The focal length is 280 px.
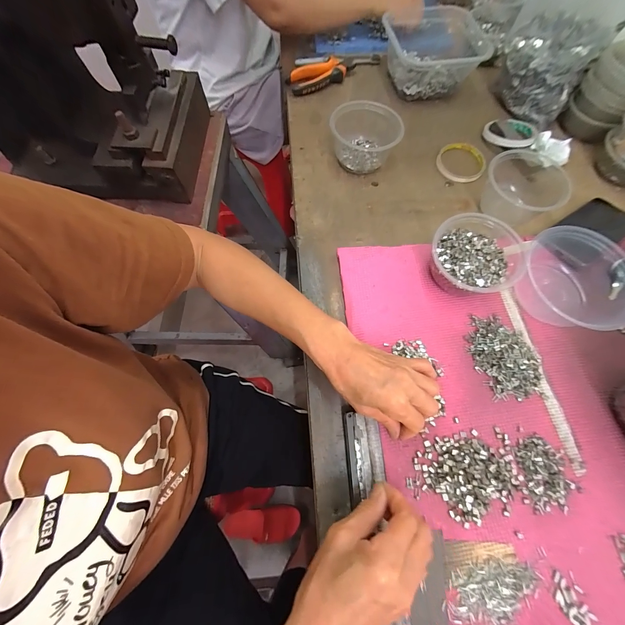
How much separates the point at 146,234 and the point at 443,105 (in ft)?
2.00

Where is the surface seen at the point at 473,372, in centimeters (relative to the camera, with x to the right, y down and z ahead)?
(20.2, 7.5, 35.2)

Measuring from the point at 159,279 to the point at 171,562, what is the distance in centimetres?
44.8

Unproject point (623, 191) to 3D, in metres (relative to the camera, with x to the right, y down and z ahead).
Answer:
(0.539, -0.209, 0.483)

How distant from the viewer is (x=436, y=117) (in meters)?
0.55

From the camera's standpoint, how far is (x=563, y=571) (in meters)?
0.28

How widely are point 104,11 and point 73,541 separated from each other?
53.4cm

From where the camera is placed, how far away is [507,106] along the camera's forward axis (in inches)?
21.39

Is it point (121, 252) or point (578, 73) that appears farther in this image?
point (578, 73)

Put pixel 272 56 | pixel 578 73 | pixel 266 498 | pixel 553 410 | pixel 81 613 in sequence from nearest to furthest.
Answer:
pixel 81 613, pixel 553 410, pixel 578 73, pixel 272 56, pixel 266 498

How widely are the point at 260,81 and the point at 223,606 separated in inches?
42.87

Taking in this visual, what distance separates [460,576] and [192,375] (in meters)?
0.42

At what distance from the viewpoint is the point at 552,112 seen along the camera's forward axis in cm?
51.1

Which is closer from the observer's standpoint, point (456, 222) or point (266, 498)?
point (456, 222)

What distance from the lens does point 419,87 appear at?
1.736 ft

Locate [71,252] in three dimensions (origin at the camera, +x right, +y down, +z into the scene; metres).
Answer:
(-0.176, -0.044, 0.203)

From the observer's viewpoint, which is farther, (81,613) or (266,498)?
(266,498)

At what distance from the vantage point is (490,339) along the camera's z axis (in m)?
0.35

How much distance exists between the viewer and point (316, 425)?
0.34m

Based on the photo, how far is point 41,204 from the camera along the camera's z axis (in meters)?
0.19

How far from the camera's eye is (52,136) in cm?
44.2

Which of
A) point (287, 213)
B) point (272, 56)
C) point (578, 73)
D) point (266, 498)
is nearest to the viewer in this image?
point (578, 73)

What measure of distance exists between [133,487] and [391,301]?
0.35m
